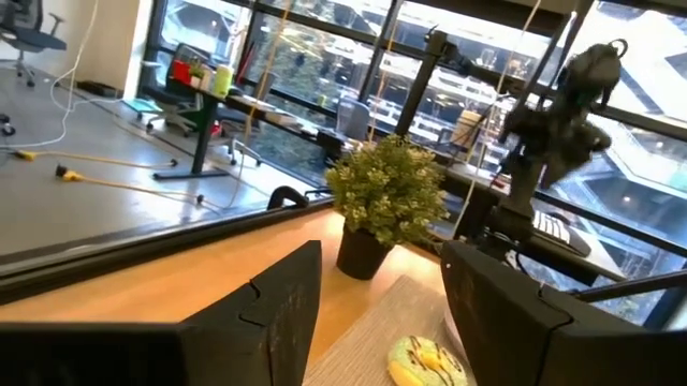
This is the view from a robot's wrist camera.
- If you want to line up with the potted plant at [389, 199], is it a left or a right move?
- Right.
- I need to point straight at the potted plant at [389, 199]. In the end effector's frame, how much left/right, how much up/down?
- Right 4 centimetres, then down 11 centimetres.
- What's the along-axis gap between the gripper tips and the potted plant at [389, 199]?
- About 33 centimetres.
